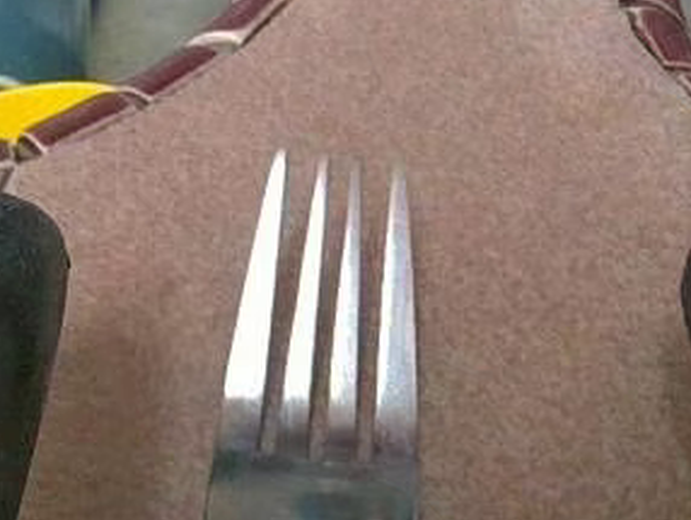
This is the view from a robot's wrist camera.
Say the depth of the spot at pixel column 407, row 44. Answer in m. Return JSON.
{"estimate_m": 0.172}
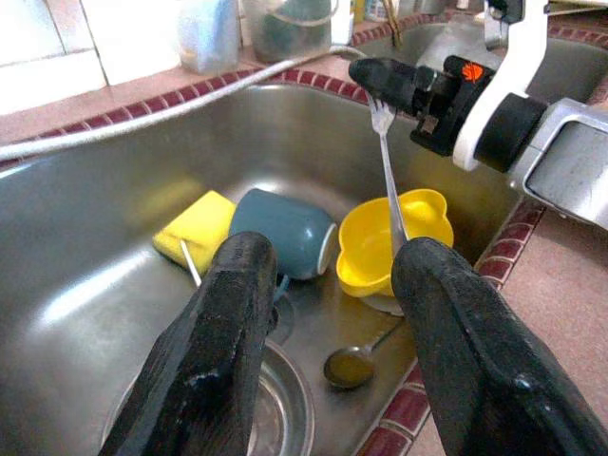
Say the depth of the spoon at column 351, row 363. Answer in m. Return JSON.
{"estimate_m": 0.333}
